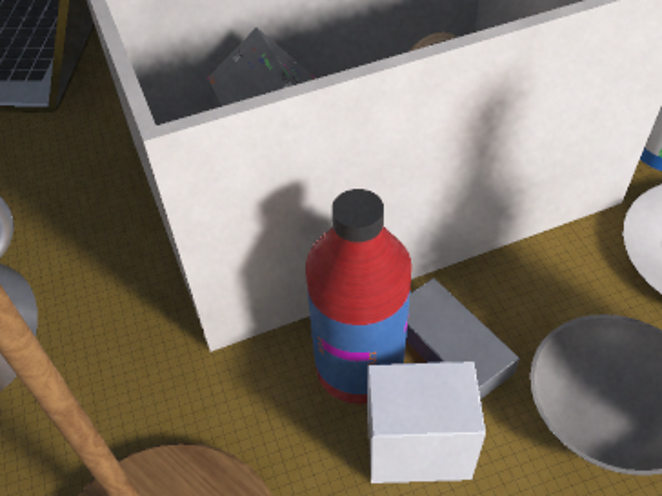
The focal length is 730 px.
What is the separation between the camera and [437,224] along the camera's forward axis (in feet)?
1.856

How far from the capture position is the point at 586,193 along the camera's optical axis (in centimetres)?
61.8

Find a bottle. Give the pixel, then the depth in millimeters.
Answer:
(357, 295), 439 millimeters

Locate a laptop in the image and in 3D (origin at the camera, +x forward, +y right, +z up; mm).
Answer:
(0, 15), at (852, -381, 268)

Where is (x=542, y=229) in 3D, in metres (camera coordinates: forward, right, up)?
(0.633, 0.182, 0.015)

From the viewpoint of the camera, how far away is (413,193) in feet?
1.727

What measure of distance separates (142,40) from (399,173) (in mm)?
280

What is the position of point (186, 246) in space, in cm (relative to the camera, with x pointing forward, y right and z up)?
(47.3, -9.3, 0.1)

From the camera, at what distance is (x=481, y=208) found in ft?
1.879

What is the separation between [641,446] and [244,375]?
11.31 inches

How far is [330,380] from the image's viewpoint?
52.7 cm

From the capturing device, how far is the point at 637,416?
0.519 meters

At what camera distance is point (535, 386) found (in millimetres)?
510

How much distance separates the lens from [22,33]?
828 millimetres
